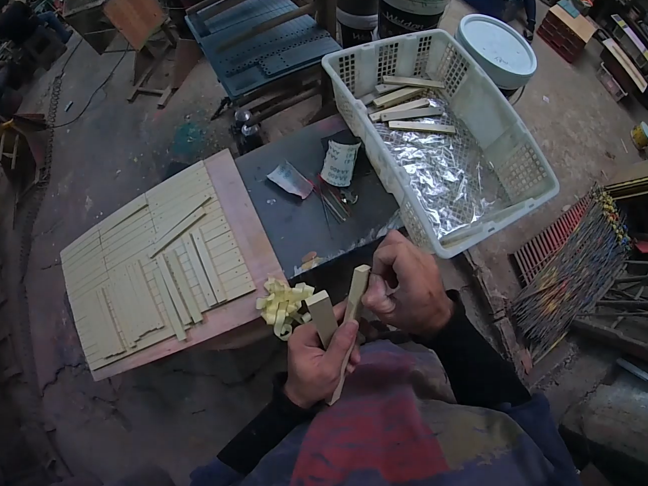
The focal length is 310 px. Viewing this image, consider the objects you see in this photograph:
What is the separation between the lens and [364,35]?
1492 millimetres

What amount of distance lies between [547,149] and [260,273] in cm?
202.6

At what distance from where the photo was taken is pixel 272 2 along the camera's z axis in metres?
0.948

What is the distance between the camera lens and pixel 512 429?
0.674 feet

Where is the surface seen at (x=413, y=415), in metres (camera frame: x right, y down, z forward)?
(0.098, 0.176, 0.274)

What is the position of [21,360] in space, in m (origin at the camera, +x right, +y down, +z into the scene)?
(-2.675, 1.091, 1.573)

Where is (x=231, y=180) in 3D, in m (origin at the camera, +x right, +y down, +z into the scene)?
(-0.218, -0.149, 0.699)

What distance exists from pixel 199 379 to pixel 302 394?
4.748 feet

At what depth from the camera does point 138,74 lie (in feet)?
6.292

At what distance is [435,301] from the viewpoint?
273 millimetres

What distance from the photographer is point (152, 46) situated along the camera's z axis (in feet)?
6.148

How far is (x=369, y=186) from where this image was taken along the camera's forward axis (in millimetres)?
688

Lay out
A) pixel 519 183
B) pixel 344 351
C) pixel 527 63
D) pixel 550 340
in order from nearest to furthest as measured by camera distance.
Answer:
1. pixel 344 351
2. pixel 519 183
3. pixel 527 63
4. pixel 550 340

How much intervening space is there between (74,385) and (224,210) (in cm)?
204.3

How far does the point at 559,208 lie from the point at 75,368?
10.899 feet

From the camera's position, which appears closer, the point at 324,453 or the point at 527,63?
the point at 324,453

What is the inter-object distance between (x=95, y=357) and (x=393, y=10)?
161.1 cm

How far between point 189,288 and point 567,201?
2.067 metres

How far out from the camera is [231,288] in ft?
2.087

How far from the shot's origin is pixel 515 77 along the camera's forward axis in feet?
2.663

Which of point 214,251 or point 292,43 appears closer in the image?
point 214,251

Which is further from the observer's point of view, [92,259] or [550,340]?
[550,340]

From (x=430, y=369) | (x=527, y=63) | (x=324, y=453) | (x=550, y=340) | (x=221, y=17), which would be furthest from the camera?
(x=550, y=340)
